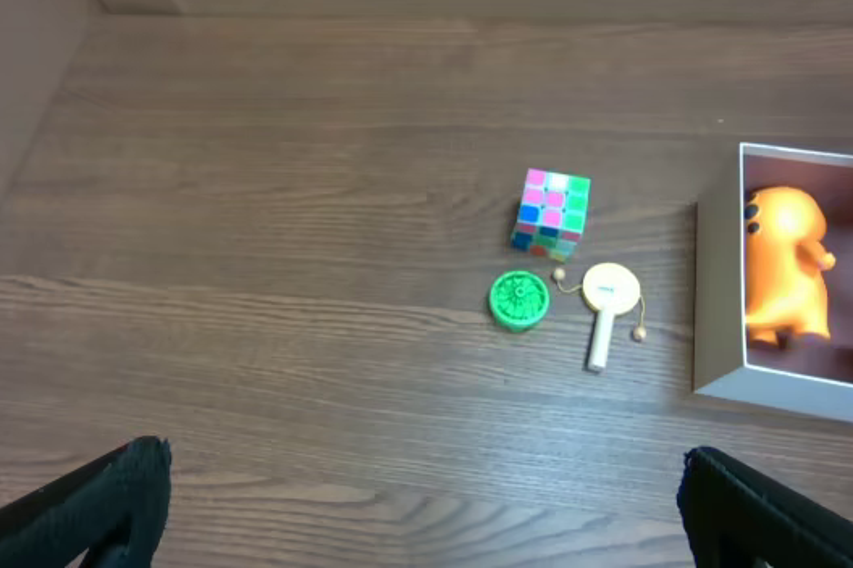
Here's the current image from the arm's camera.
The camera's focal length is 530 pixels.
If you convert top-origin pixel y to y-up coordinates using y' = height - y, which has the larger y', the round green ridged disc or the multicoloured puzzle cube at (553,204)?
the multicoloured puzzle cube

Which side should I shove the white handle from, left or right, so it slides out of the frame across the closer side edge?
left

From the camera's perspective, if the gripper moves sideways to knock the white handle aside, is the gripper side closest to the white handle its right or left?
right

